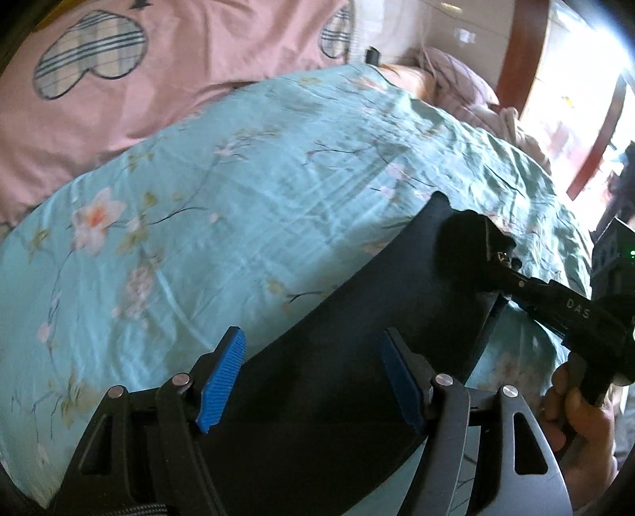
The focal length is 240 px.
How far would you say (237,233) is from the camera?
0.729 ft

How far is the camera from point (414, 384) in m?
0.071

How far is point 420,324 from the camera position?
0.164 m

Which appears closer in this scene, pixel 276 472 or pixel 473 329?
pixel 276 472

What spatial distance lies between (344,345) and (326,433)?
0.062 m

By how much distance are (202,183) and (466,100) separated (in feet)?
4.349

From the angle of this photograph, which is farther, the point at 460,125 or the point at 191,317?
the point at 460,125

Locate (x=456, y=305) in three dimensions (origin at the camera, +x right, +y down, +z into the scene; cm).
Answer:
(11.5, 3.1, 16.8)

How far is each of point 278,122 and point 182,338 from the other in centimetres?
31.3

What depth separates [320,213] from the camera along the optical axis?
0.233m

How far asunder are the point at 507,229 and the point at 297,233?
241 millimetres

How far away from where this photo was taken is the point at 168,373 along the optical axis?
0.169m

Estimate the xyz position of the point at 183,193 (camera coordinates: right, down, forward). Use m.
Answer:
(-0.152, -0.086, 0.251)

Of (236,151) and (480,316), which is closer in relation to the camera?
(480,316)

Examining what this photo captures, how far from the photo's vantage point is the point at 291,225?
22.6cm

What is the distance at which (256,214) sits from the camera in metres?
0.232

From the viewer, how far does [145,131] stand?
309mm

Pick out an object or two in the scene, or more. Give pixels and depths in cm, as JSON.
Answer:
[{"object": "teal floral bedspread", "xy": [238, 191], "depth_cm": 24.7}]
